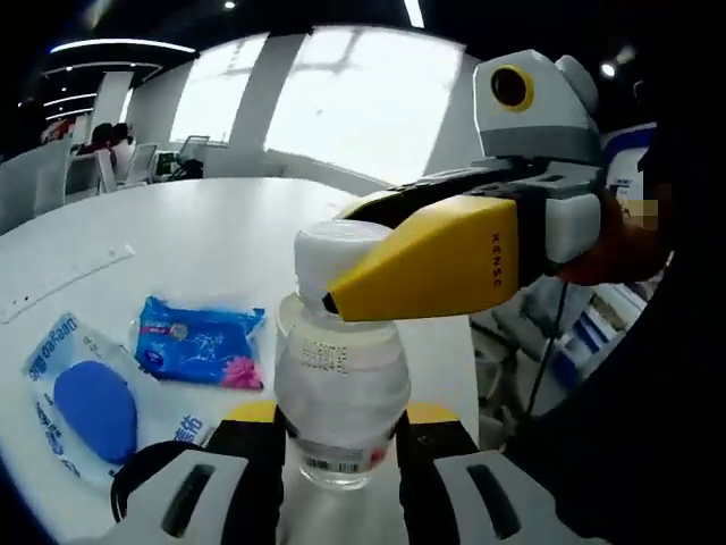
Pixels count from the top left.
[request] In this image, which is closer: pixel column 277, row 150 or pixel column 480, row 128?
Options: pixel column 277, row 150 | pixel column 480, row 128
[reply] pixel column 480, row 128
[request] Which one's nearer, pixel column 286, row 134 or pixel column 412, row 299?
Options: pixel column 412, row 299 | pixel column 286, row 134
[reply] pixel column 412, row 299
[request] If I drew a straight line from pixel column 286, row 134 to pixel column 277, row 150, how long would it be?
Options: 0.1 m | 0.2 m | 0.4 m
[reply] 0.2 m
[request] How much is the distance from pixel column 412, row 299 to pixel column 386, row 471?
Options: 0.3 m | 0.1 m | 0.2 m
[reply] 0.2 m
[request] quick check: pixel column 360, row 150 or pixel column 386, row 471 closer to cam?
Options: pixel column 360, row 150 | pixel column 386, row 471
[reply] pixel column 386, row 471
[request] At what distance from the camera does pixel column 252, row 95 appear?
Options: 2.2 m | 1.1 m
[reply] 2.2 m
